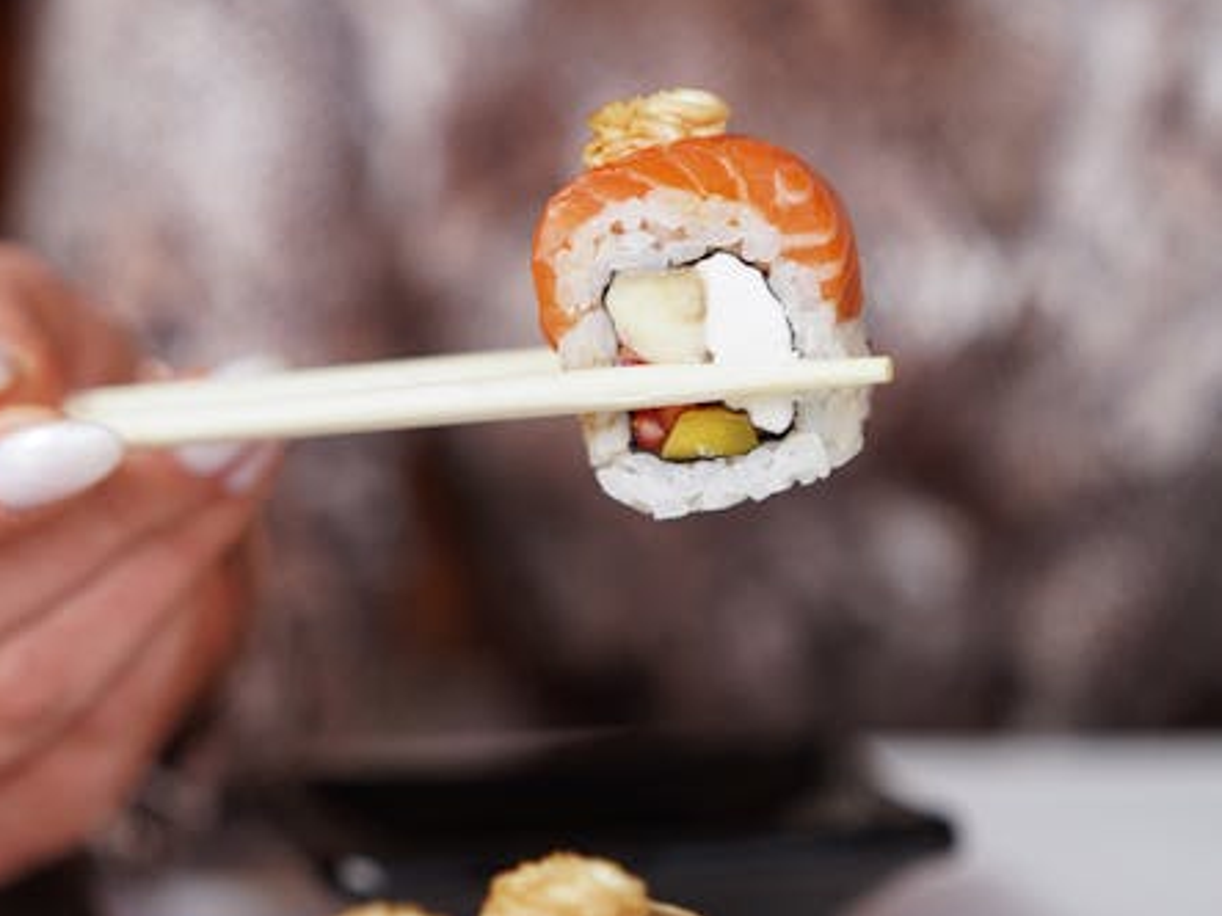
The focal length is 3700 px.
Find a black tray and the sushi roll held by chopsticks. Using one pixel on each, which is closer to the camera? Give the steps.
Black tray: at (619, 809), depth ≈ 66.5 cm
Sushi roll held by chopsticks: at (704, 299), depth ≈ 45.0 cm
Compare the depths: 45.0 < 66.5
Closer: sushi roll held by chopsticks
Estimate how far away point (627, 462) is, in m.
0.461
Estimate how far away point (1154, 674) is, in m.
0.879
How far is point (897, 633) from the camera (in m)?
0.887
